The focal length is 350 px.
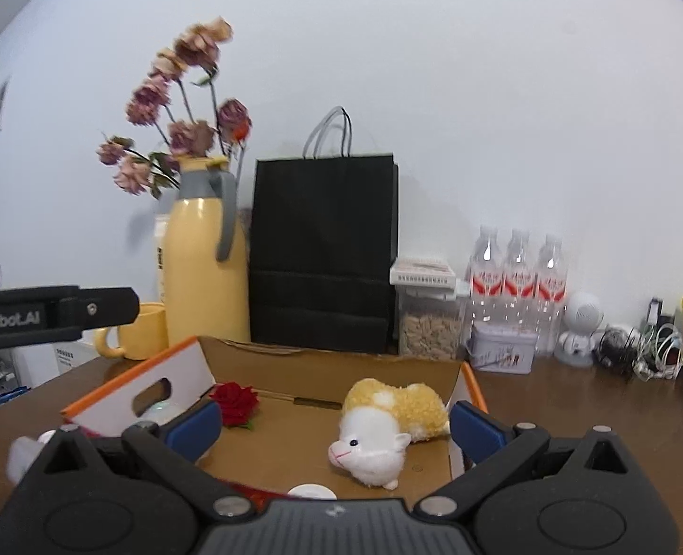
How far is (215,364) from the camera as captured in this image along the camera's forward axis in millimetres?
415

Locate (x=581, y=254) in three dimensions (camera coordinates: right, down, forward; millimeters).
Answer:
(461, -58, 564)

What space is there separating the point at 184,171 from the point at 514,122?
0.58 metres

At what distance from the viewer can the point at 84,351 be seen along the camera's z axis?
934 millimetres

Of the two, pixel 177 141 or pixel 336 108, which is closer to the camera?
pixel 177 141

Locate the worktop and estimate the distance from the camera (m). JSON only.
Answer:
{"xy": [572, 404], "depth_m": 0.384}

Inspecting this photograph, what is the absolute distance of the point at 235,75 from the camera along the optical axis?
0.69 meters

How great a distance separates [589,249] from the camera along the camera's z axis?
1.829ft

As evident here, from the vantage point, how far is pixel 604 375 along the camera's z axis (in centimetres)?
47.4

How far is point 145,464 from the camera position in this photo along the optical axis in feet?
0.20

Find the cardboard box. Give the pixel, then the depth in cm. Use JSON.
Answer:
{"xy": [336, 364], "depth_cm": 38.3}

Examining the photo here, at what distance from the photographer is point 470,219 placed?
615 mm

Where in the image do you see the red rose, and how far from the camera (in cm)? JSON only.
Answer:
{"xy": [236, 403], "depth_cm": 33.7}

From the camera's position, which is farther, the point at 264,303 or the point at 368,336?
the point at 264,303

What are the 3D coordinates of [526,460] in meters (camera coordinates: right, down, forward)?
(0.044, 0.041, 0.065)

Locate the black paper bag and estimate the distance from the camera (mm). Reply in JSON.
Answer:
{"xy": [322, 253], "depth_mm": 580}

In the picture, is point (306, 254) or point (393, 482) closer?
point (393, 482)

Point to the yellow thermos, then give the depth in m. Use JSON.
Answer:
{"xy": [204, 267], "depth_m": 0.477}

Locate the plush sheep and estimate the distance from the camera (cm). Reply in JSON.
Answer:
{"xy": [390, 430], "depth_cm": 26.6}

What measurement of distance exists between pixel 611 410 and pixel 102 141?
1.32m

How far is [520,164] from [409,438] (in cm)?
54.6

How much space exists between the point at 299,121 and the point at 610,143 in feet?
2.09

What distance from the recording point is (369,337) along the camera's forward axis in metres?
0.57
